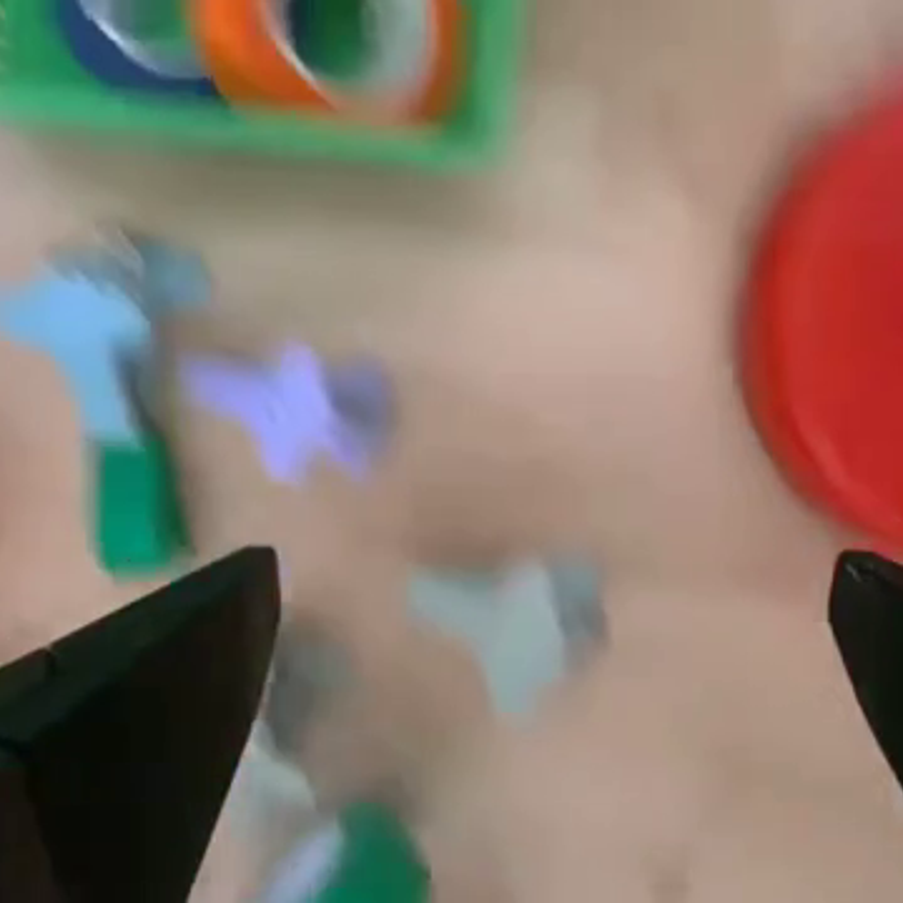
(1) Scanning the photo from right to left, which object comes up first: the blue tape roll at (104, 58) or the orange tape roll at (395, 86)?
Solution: the orange tape roll
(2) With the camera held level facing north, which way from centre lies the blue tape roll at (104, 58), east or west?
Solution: west
